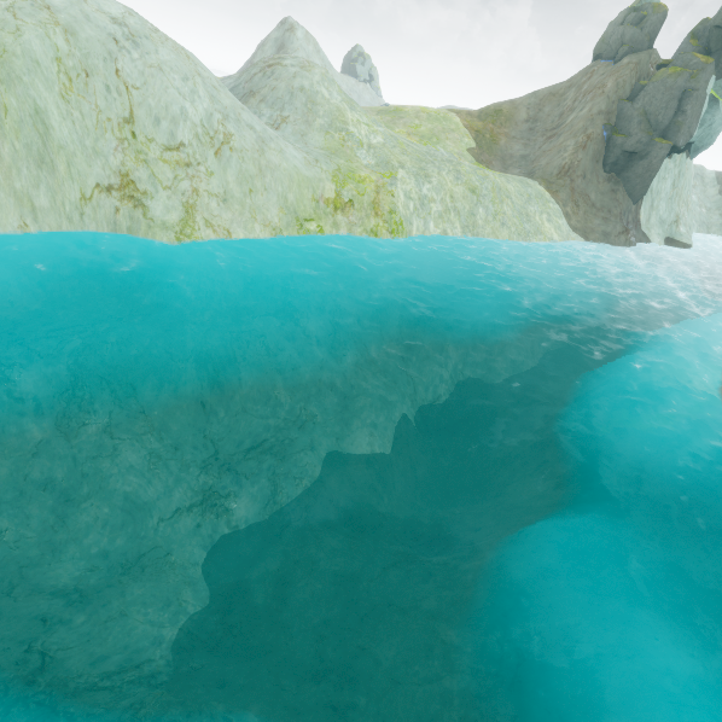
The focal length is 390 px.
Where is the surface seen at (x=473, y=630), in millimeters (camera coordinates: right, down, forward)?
(2976, 7086, 10290)

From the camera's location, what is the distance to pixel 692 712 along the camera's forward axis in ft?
22.9

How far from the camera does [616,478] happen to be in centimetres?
1424

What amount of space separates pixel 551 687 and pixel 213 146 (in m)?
23.4

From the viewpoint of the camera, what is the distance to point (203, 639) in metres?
12.0

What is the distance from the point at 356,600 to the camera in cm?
1314

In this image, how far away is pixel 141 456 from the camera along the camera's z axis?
46.1 ft

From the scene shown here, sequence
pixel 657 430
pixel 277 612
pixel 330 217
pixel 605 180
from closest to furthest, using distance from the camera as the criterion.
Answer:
1. pixel 277 612
2. pixel 657 430
3. pixel 330 217
4. pixel 605 180

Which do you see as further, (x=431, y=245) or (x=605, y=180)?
(x=605, y=180)

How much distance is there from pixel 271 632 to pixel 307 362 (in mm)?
10225

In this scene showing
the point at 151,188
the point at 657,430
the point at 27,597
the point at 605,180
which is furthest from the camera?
the point at 605,180

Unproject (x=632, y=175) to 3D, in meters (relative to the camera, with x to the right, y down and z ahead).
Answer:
(24.63, -16.89, 34.52)

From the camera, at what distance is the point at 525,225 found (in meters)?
29.6

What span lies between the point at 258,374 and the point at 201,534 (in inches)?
256

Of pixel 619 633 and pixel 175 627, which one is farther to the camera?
pixel 175 627

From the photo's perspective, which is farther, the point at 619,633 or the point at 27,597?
the point at 27,597

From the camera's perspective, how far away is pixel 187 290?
16.7 m

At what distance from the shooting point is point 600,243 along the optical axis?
33.2m

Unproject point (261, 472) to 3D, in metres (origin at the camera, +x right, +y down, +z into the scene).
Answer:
(-3.89, 4.34, 15.25)

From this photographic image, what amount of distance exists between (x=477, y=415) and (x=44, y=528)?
2057 centimetres

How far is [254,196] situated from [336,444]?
1330 centimetres

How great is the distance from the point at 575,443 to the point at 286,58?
30.1 meters

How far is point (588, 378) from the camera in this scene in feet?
68.0
